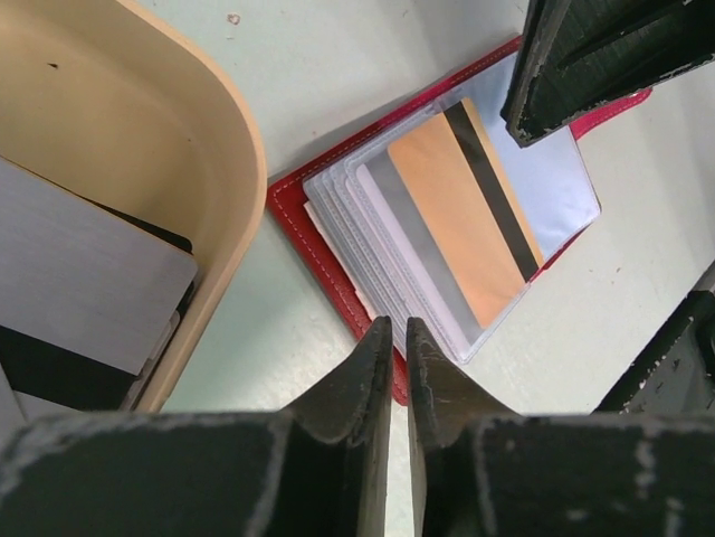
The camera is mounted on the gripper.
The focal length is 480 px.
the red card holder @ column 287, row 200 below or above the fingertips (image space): above
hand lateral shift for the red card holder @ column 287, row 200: 4.0 cm left
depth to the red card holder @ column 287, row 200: 17.2 cm
